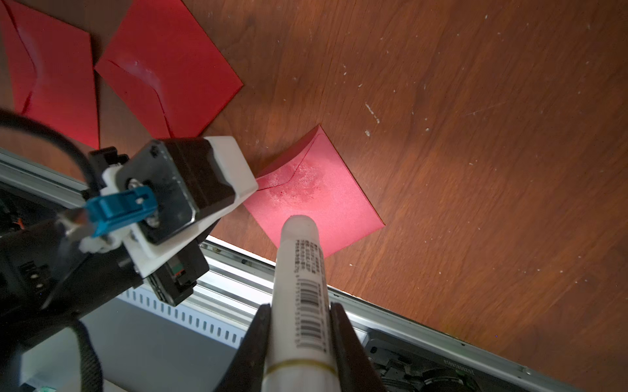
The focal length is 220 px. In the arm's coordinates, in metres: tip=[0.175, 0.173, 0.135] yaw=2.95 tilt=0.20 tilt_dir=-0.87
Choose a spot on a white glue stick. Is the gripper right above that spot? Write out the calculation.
White glue stick: at (302, 369)
Going straight down, the gripper lands at: (324, 203)
Error right in the image ≈ 0.004 m
Error up in the image ≈ 0.012 m, ignoring height (the point only appears below the landing spot because of the viewpoint)
Image right, in the arm's axes = (cos(yaw), sin(yaw)) = (cos(2.95), sin(2.95)) = (-0.982, 0.190)
Image up, in the arm's axes = (-sin(yaw), cos(yaw)) = (-0.190, -0.982)
Move = error right * image right + error up * image up = 0.004 * (-0.982, 0.190) + 0.012 * (-0.190, -0.982) = (-0.006, -0.011) m
New position = tip + move = (0.175, 0.173) + (-0.006, -0.011) = (0.169, 0.162) m
Length of the move = sqrt((-0.006)^2 + (-0.011)^2) = 0.013 m
Lined up (within 0.02 m)? 0.013 < 0.02, so yes
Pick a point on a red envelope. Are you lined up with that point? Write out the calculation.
Red envelope: at (308, 184)
Going straight down, the gripper lands at: (324, 203)
Error right in the image ≈ -0.015 m
Error up in the image ≈ 0.016 m
Image right, in the arm's axes = (cos(yaw), sin(yaw)) = (cos(2.95), sin(2.95)) = (-0.982, 0.190)
Image up, in the arm's axes = (-sin(yaw), cos(yaw)) = (-0.190, -0.982)
Move = error right * image right + error up * image up = -0.015 * (-0.982, 0.190) + 0.016 * (-0.190, -0.982) = (0.012, -0.019) m
New position = tip + move = (0.175, 0.173) + (0.012, -0.019) = (0.187, 0.154) m
Length of the move = sqrt(0.012^2 + (-0.019)^2) = 0.022 m
Lined up (within 0.02 m)? 0.022 >= 0.02, so no
